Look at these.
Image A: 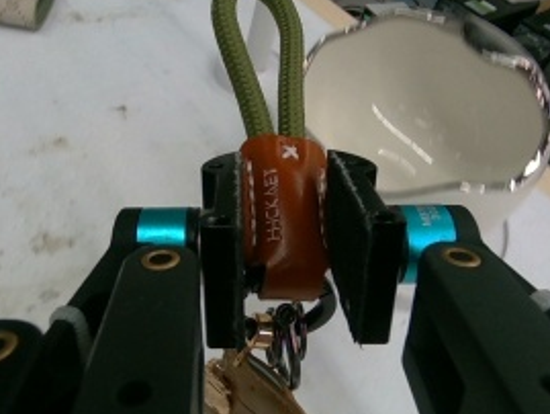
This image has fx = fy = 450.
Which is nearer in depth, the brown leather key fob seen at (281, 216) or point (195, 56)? The brown leather key fob seen at (281, 216).
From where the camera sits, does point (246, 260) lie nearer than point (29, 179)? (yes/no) Yes.
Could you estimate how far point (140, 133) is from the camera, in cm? About 28.9 cm.
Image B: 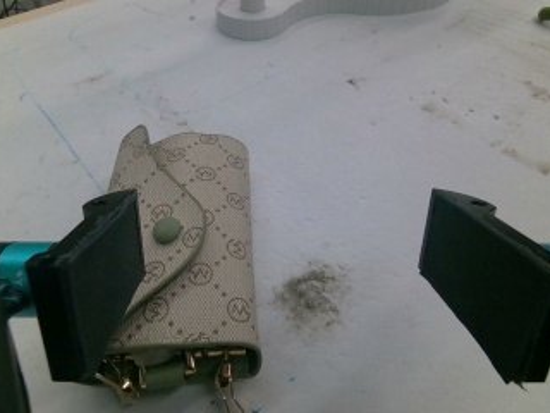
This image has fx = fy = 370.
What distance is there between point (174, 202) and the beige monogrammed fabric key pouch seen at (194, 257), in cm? About 2.3 cm.
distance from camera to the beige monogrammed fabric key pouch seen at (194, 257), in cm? About 13.1 cm.
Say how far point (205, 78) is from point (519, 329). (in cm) About 23.0 cm.
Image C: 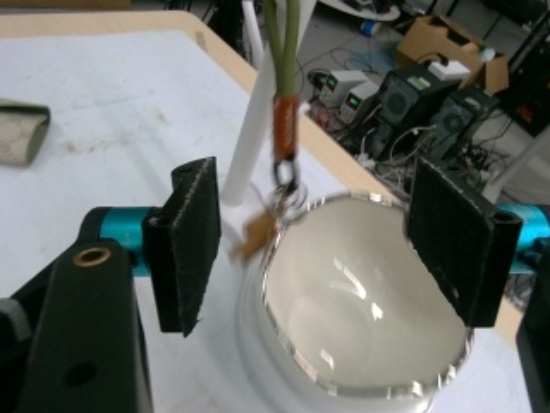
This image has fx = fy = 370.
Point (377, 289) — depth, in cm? About 27.8 cm.
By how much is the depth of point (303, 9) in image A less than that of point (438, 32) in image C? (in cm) 166.8 cm.
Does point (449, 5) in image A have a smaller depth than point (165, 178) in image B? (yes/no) No.
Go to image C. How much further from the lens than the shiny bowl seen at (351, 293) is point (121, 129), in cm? About 8.5 cm.
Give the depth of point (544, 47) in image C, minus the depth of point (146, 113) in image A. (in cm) 188.7 cm.
